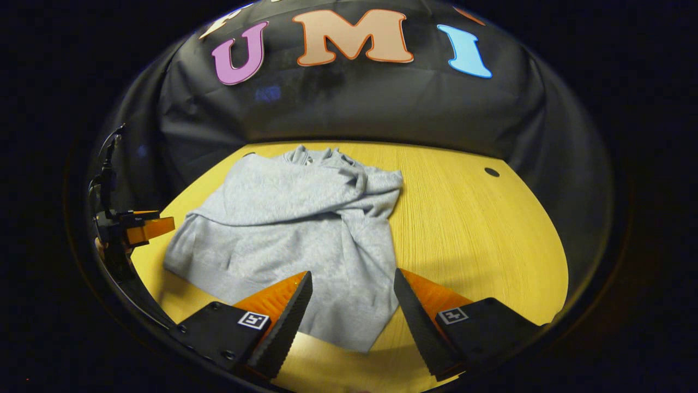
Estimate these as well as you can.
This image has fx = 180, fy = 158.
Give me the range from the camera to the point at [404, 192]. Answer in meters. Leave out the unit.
0.344

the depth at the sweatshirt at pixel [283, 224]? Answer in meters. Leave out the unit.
0.268

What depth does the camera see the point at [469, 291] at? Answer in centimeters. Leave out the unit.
16.3

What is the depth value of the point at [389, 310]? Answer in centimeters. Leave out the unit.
15.8

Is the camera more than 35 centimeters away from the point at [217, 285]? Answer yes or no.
no

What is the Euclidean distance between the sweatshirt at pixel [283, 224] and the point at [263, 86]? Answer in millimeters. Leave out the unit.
590

